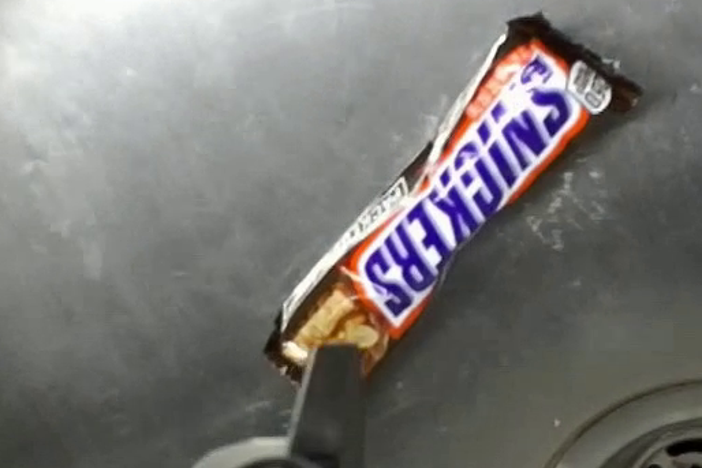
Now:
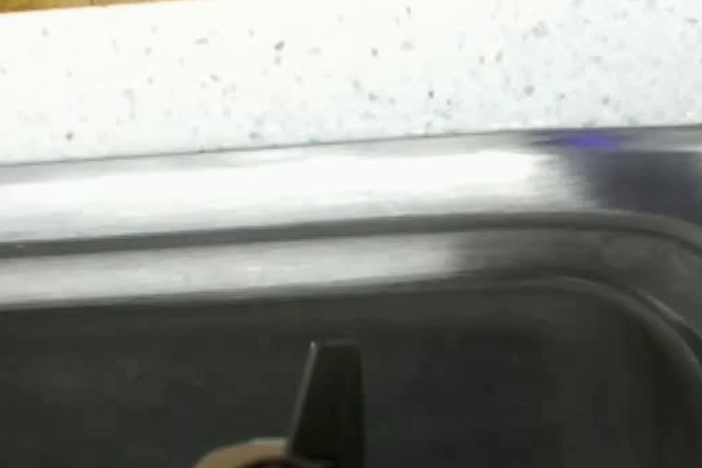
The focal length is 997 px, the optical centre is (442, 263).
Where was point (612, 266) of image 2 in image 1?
out of view
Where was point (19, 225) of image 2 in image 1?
out of view
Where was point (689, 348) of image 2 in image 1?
out of view
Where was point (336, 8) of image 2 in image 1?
out of view
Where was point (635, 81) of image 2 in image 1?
out of view
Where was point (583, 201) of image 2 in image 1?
out of view
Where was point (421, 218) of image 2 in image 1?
out of view
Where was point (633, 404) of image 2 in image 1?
out of view
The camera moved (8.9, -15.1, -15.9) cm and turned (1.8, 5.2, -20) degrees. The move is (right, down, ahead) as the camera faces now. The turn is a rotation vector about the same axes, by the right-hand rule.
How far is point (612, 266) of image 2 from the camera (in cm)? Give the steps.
Match in image 1: out of view, so can't triangulate
Estimated depth ≈ 26.4 cm
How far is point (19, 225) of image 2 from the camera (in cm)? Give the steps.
Match in image 1: out of view, so can't triangulate
Estimated depth ≈ 26.9 cm
